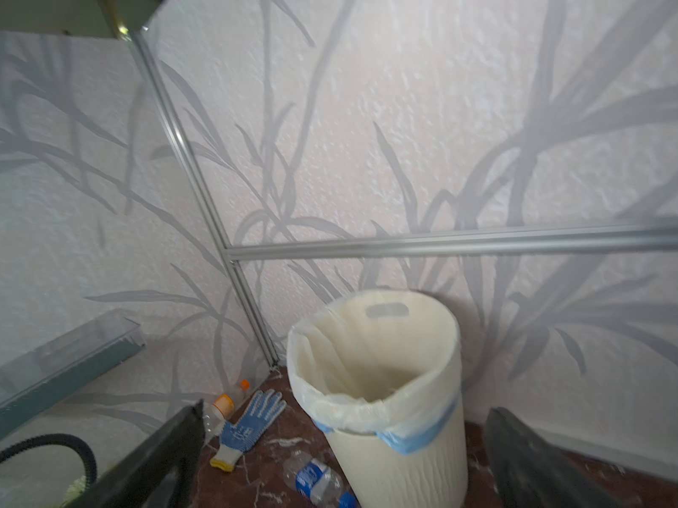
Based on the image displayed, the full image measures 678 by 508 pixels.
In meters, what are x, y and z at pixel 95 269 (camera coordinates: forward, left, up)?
(0.646, 0.549, -0.032)

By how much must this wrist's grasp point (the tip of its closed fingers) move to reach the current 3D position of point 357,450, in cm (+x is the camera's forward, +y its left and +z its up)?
(29.2, -2.6, -19.8)

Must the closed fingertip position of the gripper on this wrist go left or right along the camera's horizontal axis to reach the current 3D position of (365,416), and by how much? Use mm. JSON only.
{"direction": "right", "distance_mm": 32}

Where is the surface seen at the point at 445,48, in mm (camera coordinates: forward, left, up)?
(397, -147, 266)

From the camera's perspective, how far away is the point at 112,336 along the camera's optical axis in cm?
65.4

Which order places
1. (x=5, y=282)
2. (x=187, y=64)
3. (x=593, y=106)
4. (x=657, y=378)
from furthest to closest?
(x=187, y=64), (x=5, y=282), (x=657, y=378), (x=593, y=106)

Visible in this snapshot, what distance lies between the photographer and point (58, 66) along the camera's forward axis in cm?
60.7

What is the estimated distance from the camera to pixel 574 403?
507 mm

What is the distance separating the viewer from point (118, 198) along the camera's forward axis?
68.3 centimetres

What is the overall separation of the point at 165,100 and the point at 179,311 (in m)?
0.521

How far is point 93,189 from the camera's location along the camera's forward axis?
64.6cm

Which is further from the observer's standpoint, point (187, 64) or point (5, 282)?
point (187, 64)

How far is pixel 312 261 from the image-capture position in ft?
2.368

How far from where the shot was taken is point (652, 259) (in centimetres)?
37.4

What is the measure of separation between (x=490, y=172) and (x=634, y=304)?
0.265 m

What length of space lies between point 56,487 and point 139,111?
0.799m

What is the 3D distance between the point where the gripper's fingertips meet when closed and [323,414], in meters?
0.301

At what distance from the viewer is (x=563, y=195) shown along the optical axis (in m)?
0.396

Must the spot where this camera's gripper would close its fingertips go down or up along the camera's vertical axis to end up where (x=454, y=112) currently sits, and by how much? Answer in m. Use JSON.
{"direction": "up", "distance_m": 0.247}

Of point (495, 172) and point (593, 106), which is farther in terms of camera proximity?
point (495, 172)

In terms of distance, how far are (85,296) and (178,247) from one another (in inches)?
8.67

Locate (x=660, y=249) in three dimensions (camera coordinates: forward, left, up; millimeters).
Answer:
(360, -407, 5)

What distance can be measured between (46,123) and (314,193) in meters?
0.561

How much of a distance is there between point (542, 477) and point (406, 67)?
0.483 meters

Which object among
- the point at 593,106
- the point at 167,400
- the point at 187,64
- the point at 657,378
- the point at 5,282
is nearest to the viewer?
the point at 593,106

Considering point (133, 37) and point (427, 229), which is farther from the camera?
point (133, 37)

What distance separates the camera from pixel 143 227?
72.1 centimetres
